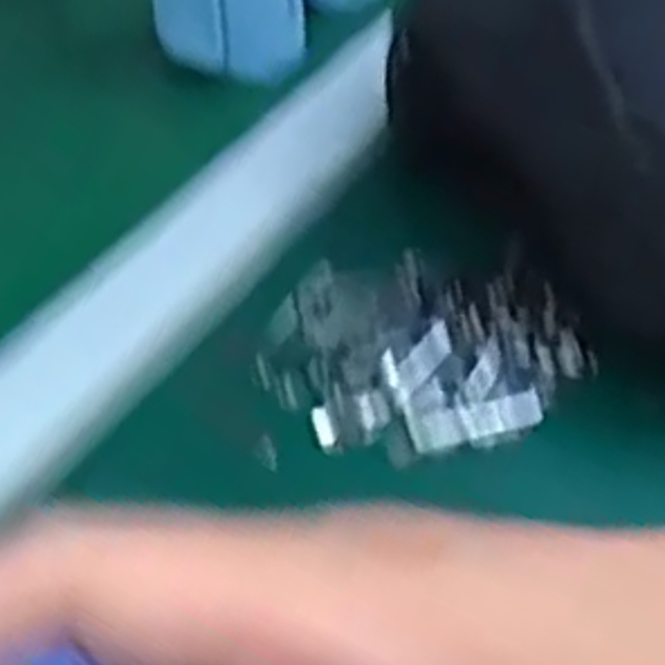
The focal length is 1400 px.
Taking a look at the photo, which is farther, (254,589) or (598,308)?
(598,308)

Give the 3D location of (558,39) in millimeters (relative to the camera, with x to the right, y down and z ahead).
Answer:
(80, -104, 485)

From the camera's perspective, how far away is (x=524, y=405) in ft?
1.48

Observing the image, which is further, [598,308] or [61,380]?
[61,380]

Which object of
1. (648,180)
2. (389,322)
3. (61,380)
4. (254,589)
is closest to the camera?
(254,589)

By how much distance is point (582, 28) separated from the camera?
1.596 ft

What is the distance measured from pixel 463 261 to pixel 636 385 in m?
0.08

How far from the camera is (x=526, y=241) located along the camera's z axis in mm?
485

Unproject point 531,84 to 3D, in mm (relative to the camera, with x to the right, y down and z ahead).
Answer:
(68, -85, 473)

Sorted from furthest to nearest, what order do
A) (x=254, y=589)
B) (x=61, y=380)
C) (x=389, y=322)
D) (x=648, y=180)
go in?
(x=61, y=380) → (x=389, y=322) → (x=648, y=180) → (x=254, y=589)

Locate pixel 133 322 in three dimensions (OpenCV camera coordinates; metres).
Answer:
(-0.076, -0.004, 0.551)

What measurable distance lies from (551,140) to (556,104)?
0.041ft

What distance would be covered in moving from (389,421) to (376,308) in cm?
5.0

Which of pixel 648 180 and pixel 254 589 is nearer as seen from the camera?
pixel 254 589

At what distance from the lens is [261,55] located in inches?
23.39

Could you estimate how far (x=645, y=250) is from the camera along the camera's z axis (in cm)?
44.2

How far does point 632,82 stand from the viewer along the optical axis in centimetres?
48.4

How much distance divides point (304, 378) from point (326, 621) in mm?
278

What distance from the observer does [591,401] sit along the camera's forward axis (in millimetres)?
466

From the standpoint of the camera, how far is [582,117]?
45.3 centimetres

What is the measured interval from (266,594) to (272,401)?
275 mm

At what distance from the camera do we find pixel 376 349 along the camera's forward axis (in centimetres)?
47.3

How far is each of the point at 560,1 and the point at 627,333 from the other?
0.13 meters
